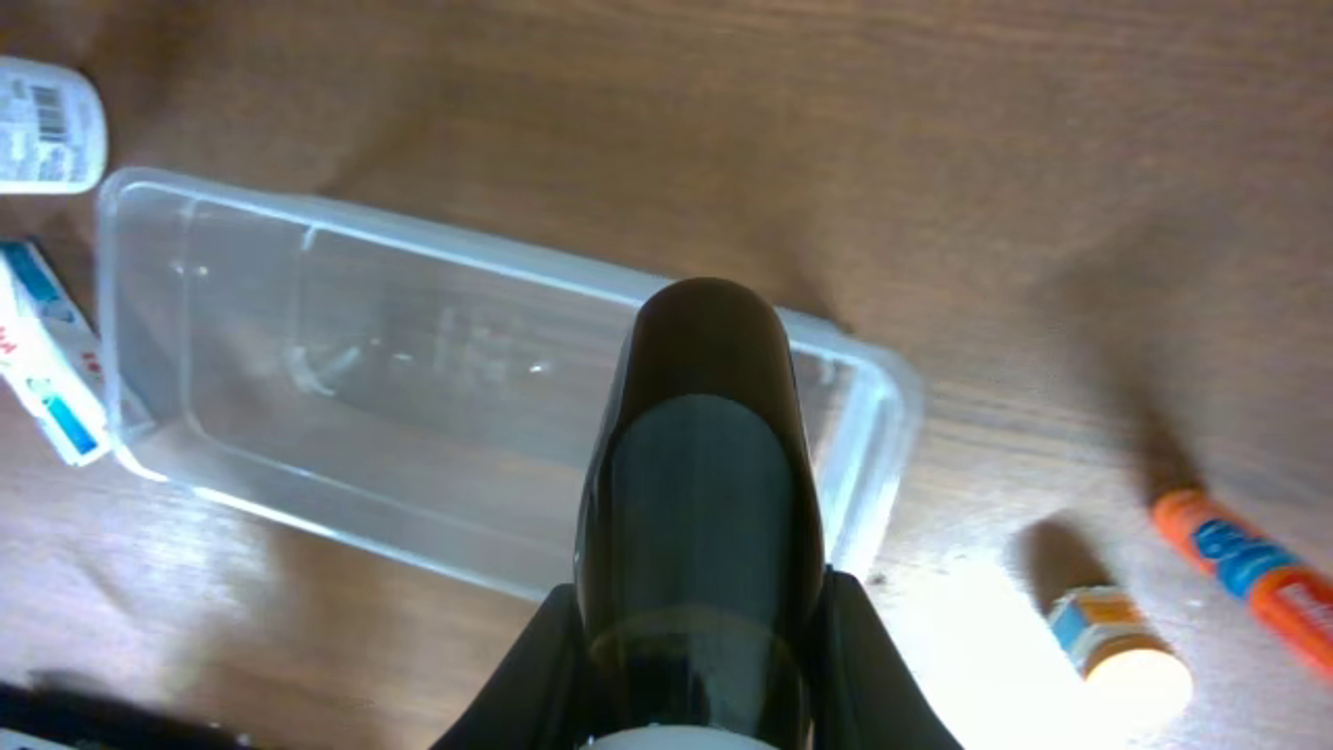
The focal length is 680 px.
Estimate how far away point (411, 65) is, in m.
0.326
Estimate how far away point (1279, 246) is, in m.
0.284
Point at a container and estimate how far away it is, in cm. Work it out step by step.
Pixel: (53, 117)
Opposite edges: (54, 67), (54, 192)
Size in the image = 192 - 67 = 125 px
Real size: about 6.2 cm
Distance from the camera = focal length * real size / size in the image = 680 * 6.2 / 125 = 33.7 cm
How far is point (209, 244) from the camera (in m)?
0.306
